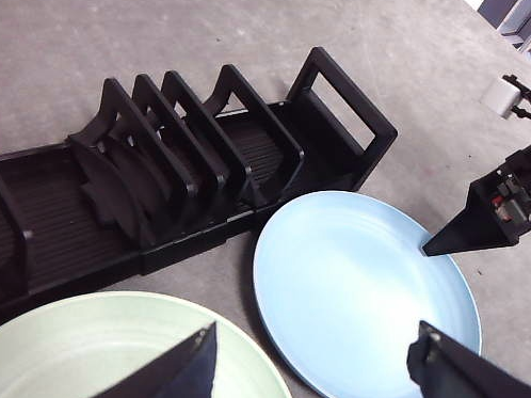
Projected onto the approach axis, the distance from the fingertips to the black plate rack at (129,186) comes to 23.5 cm.
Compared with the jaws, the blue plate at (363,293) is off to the right.
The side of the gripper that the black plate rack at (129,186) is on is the left.
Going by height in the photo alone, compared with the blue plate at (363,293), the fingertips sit lower.
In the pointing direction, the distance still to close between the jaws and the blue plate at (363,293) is 25.7 cm.
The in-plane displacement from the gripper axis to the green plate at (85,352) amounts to 13.7 cm left and 9.1 cm down.
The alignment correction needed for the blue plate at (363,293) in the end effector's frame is 3.7 cm right and 11.2 cm down.
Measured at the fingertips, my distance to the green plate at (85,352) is 21.6 cm.
